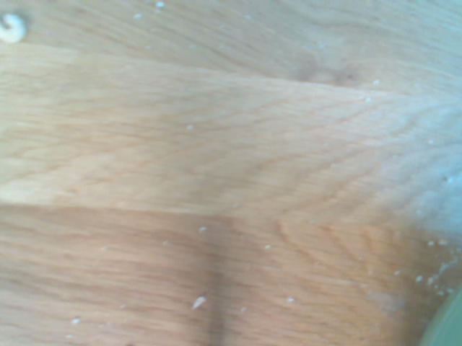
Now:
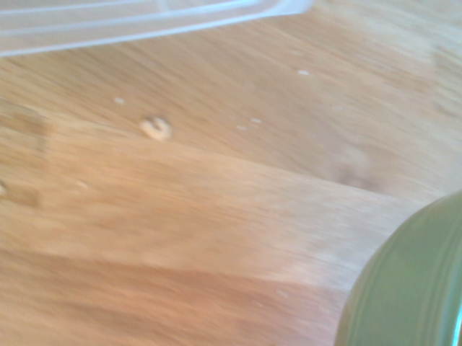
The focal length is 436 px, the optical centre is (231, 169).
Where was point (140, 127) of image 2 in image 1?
out of view
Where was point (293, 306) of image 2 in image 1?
[225, 246]
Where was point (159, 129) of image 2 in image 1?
[11, 28]
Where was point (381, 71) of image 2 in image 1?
out of view
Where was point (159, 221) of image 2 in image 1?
[19, 147]
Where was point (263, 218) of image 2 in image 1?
[175, 135]
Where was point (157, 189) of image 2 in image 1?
[12, 106]
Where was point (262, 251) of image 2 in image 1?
[175, 178]
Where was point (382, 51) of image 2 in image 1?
out of view
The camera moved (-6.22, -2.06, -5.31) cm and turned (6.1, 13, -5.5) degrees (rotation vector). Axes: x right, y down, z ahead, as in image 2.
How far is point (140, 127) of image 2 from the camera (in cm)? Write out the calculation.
Same point in image 1: out of view, so can't triangulate
Depth ≈ 16.8 cm
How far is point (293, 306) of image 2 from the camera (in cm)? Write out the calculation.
Same point in image 1: (225, 246)
Lens distortion: small
With the camera's turn undone = (225, 246) rotated by (-6.1, -13, 5.5) degrees = (112, 292)
Shift in x = 112 − 293 = -181 px
Pixels from centre = 112 − 231 = -119 px
Depth = (focal length × move right − pixels from centre × move ahead) / shift = (436 × (-6.22) − (-119) × (-5.31)) / (-181) = (-2711.92 − 631.89) / (-181) = -3343.81 / (-181) = 18.5 cm
